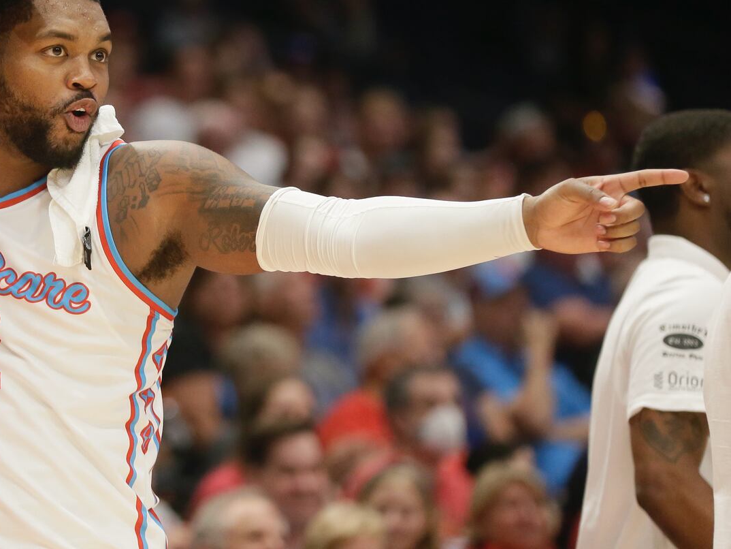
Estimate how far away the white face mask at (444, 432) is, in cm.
1306.2
